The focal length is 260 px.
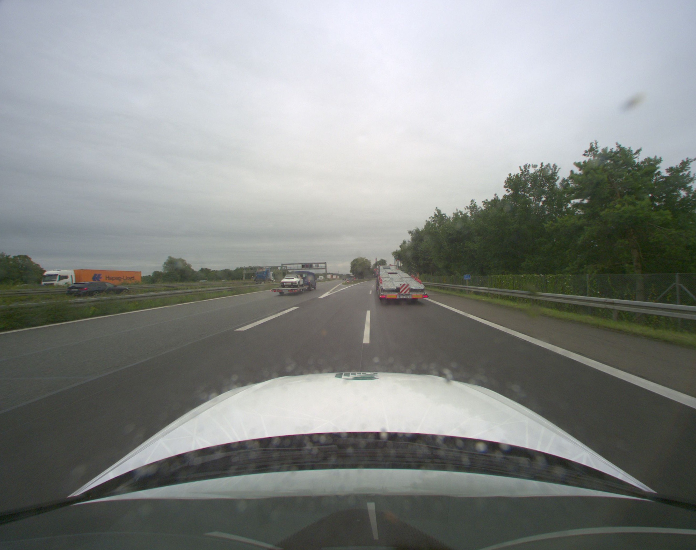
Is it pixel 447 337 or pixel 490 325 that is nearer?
pixel 447 337

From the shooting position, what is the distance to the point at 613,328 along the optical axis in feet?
23.6

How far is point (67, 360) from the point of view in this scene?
198 inches

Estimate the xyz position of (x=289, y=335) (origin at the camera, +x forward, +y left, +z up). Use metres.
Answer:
(6.92, 1.69, -1.64)

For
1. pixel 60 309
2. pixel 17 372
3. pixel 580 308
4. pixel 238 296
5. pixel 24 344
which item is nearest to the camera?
pixel 17 372

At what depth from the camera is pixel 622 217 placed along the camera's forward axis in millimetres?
11678

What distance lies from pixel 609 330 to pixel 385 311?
823 centimetres

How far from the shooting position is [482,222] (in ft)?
75.5

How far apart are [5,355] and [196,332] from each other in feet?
11.1

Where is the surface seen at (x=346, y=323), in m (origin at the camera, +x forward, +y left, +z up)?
(8.68, 0.21, -1.65)

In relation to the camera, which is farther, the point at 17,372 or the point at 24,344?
the point at 24,344

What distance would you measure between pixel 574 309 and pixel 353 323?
10340mm

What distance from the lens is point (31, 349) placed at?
5827mm

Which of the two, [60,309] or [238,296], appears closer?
[60,309]

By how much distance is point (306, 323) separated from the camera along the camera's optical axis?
860 cm

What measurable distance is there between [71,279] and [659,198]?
6906 cm

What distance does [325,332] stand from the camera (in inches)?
284

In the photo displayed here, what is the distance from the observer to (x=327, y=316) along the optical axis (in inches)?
405

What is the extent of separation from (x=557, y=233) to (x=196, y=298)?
2284 centimetres

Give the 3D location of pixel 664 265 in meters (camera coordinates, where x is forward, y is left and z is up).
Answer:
(12.80, -15.32, 0.41)

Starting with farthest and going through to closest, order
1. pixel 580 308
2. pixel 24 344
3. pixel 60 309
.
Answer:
1. pixel 580 308
2. pixel 60 309
3. pixel 24 344

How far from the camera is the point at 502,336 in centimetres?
656

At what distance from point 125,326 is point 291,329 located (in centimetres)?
570
